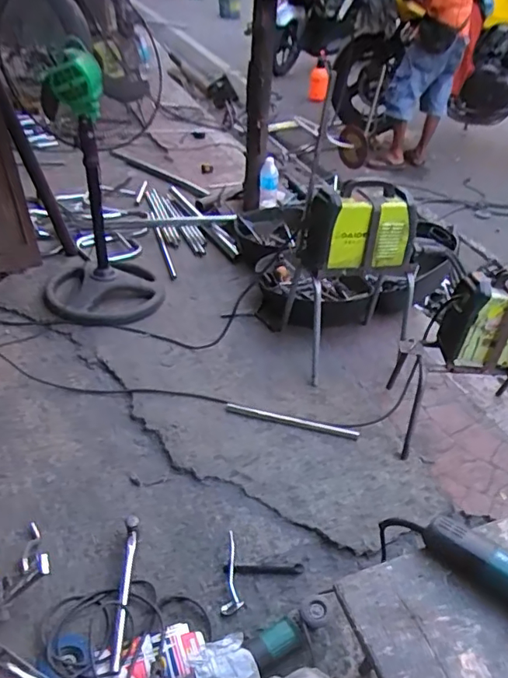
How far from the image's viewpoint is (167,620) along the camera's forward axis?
1054mm

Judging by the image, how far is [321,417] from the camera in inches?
60.86

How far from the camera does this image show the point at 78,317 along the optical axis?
1.960m

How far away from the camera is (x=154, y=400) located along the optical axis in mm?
1612

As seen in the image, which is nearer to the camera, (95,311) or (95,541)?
(95,541)

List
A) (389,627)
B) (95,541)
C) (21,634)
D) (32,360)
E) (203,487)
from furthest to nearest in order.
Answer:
(32,360), (203,487), (95,541), (21,634), (389,627)

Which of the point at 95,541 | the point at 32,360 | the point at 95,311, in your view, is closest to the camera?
the point at 95,541

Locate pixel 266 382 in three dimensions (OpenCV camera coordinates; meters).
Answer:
(0.043, 0.144, 1.670)

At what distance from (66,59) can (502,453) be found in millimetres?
1594

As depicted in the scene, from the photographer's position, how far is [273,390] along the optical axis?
1.625m

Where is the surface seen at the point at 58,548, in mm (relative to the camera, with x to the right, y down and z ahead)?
(-459, 494, 1201)

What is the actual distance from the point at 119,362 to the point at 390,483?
0.954m

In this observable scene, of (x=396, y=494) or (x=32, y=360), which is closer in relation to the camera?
(x=396, y=494)

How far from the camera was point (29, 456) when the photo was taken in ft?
4.667

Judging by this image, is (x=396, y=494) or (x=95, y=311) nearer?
(x=396, y=494)

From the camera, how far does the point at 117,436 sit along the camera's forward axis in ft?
4.911

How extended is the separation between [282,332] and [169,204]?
1.266 metres

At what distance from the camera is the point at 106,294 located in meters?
2.034

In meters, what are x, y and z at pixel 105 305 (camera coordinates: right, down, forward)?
(-0.536, -0.109, 1.993)

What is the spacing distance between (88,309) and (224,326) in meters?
0.512

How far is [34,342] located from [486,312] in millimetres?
1436

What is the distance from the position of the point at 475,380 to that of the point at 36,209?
188.2 centimetres

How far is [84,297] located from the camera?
2023 millimetres
